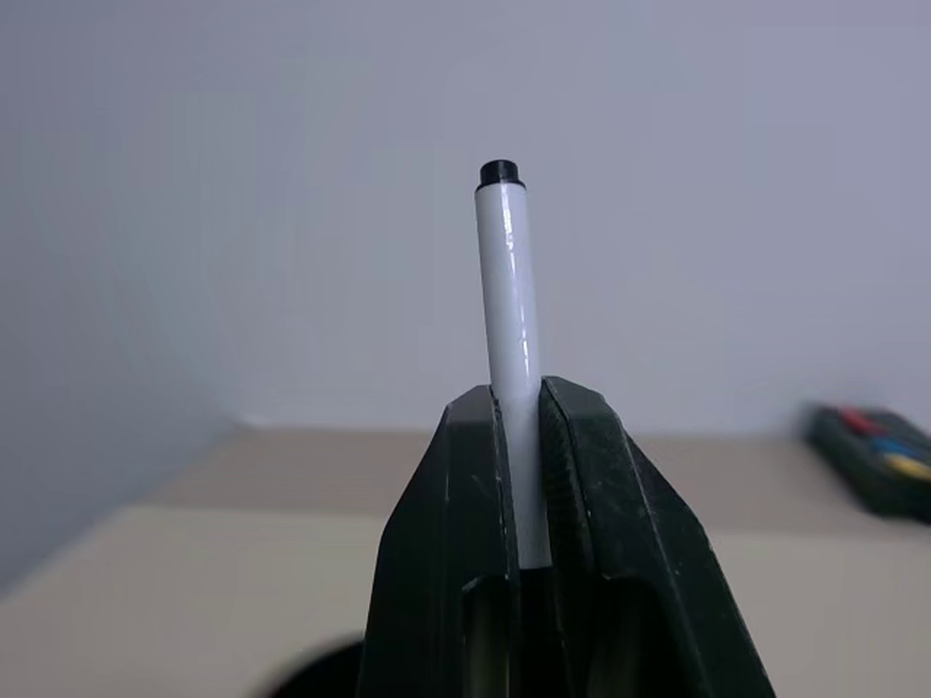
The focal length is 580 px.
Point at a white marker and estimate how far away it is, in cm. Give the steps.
Position in the image: (509, 304)
Endpoints: (497, 160), (530, 568)
Size in the image = sqrt((530 - 497)^2 + (568 - 160)^2) = 409 px
Actual size: about 6.8 cm
Distance = focal length * actual size / size in the image = 580 * 6.8 / 409 = 9.6 cm
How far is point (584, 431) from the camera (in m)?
0.073
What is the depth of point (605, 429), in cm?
7.3
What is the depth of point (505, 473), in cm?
7.1
